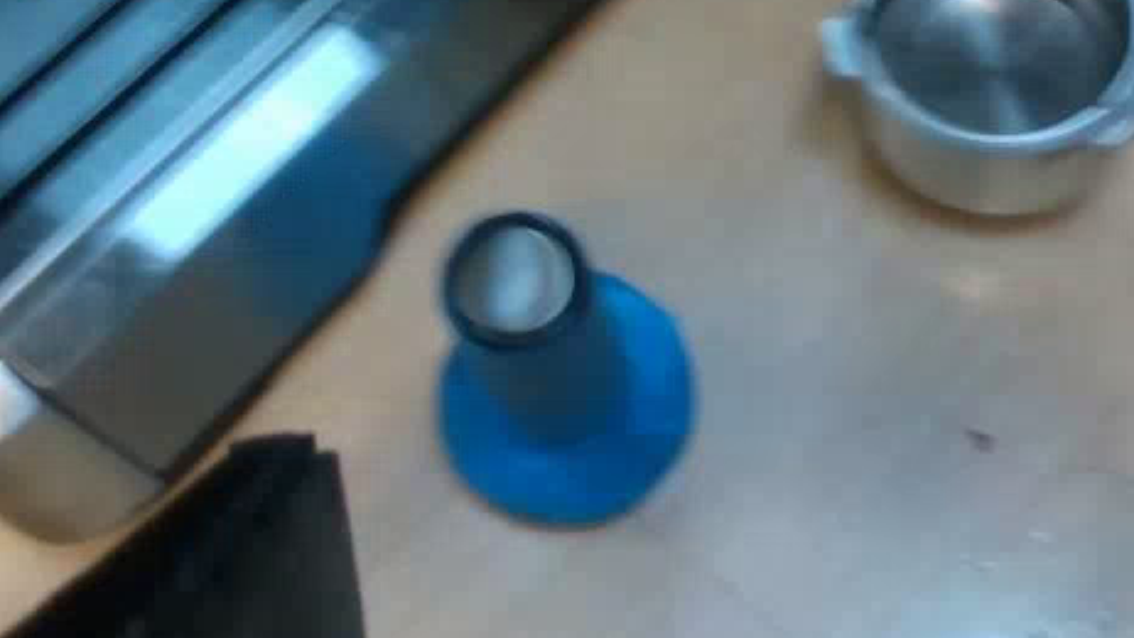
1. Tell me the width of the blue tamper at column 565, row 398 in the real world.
about 0.047 m
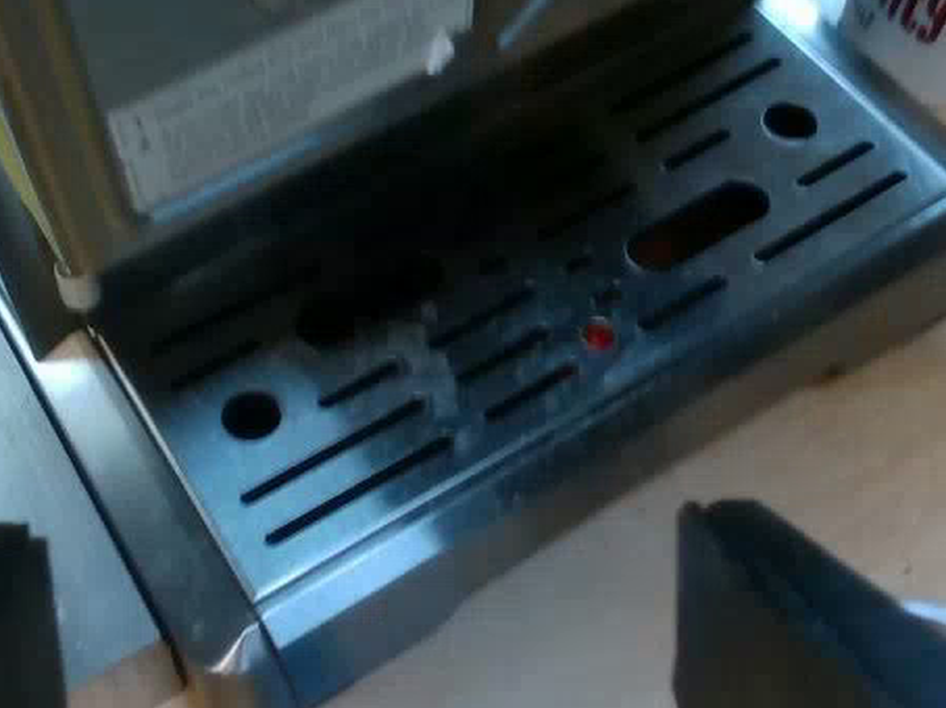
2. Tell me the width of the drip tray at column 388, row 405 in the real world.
about 0.129 m
